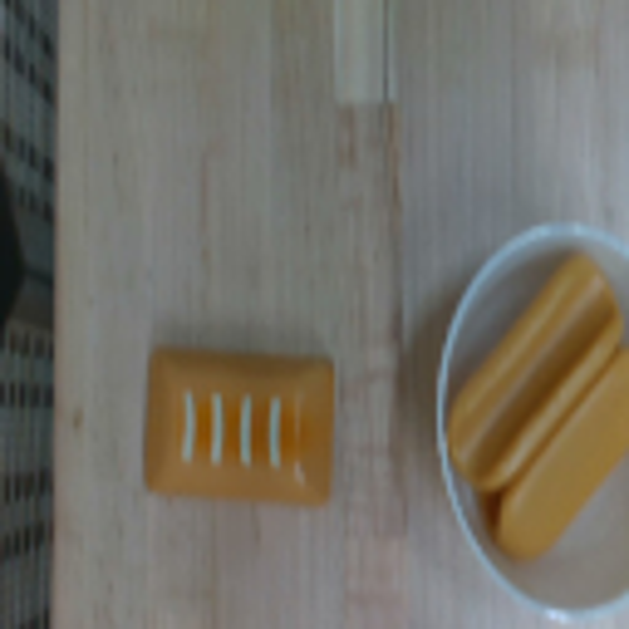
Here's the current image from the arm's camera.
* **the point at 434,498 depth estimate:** 30cm.
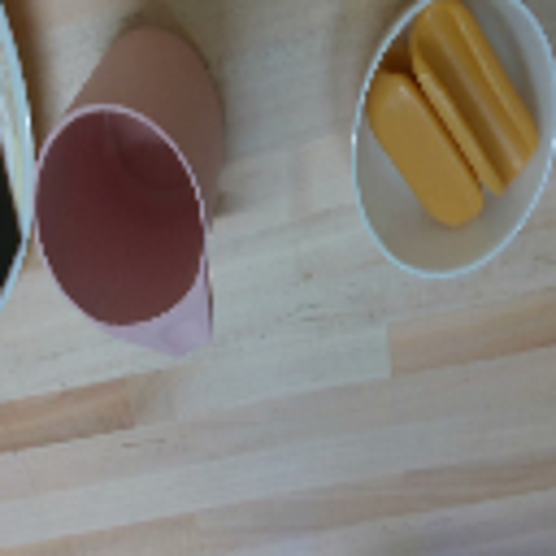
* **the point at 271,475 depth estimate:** 43cm.
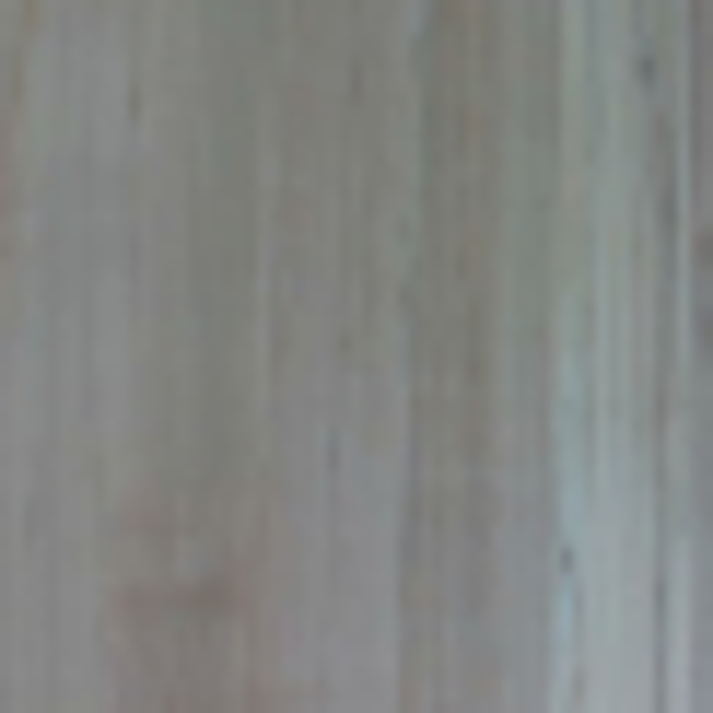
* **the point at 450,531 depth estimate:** 33cm.
